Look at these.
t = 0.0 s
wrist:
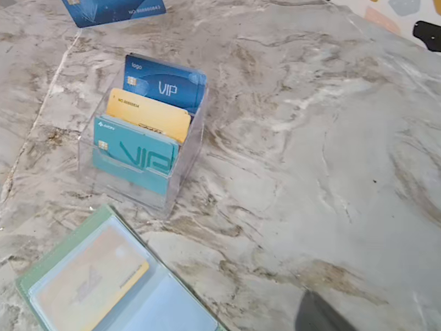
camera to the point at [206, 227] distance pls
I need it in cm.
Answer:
36 cm.
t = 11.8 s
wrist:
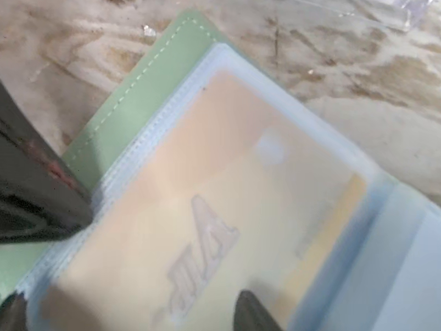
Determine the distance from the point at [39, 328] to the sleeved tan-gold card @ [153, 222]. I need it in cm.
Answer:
4 cm.
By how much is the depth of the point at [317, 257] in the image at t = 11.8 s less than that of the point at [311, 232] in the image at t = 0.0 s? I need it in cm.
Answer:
26 cm.
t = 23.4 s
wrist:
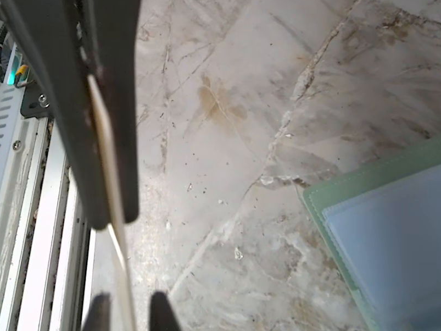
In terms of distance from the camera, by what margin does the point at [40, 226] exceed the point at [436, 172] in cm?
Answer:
5 cm.
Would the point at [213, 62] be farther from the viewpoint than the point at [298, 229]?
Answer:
Yes.
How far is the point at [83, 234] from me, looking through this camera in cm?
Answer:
30 cm.
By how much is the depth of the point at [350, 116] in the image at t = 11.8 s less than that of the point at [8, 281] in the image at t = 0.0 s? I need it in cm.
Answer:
17 cm.
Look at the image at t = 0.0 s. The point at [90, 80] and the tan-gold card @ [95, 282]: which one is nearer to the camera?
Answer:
The tan-gold card @ [95, 282].
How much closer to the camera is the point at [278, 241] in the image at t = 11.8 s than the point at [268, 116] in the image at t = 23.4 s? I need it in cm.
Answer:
19 cm.
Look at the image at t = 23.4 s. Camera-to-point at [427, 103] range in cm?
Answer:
28 cm.
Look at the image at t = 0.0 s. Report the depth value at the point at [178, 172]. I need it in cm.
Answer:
35 cm.
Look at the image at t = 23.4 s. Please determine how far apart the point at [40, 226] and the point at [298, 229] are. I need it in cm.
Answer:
20 cm.
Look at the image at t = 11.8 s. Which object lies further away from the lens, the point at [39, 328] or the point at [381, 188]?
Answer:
The point at [381, 188].
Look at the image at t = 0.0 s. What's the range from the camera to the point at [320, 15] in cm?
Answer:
57 cm.
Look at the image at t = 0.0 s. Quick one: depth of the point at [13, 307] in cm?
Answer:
30 cm.
